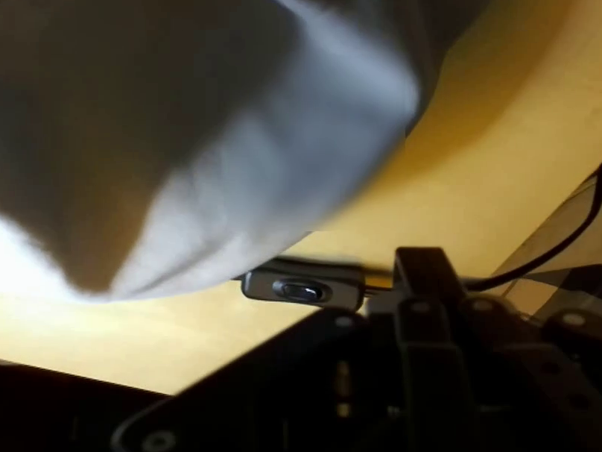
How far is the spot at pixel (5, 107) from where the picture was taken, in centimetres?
10.0cm
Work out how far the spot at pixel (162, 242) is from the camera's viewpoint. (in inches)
6.0in
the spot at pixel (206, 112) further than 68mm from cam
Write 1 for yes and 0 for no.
1
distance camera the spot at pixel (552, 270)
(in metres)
0.902m
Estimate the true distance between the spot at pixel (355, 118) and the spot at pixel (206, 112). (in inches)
1.7in
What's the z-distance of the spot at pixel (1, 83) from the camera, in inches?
3.8in
